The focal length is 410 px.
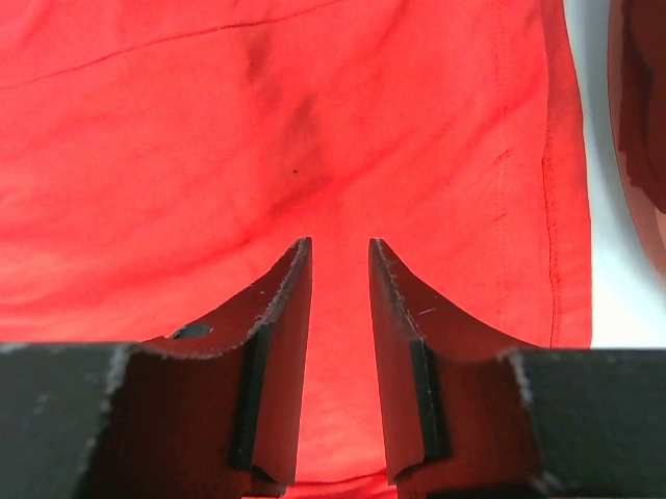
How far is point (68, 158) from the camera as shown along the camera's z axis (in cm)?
19.8

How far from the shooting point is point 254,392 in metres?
0.073

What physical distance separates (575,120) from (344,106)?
114 mm

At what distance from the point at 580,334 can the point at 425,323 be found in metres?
0.182

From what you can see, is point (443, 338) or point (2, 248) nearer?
point (443, 338)

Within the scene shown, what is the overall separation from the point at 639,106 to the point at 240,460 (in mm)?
211

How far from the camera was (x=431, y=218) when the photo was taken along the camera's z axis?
20.9 cm

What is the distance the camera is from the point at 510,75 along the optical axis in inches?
7.73

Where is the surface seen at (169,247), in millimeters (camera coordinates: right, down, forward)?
(-84, -2, 203)

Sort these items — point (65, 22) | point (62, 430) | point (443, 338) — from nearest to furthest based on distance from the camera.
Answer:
point (62, 430)
point (443, 338)
point (65, 22)

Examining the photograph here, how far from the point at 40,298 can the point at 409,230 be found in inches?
7.49

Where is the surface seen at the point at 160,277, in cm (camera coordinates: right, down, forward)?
(-8.9, 1.2, 20.4)

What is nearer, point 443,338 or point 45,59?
point 443,338

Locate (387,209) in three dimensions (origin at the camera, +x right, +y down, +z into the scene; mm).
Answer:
(25, -22, 207)

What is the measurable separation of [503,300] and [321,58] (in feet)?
0.508

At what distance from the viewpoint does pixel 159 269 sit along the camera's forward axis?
0.204 metres

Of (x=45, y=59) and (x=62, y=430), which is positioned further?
(x=45, y=59)

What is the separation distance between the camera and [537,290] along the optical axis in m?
0.213

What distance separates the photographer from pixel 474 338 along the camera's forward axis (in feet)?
0.234

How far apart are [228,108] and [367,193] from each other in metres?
0.080

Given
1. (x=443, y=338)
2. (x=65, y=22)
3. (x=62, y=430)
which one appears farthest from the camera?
(x=65, y=22)

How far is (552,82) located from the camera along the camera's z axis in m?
0.196

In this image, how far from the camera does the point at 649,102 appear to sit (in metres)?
0.178
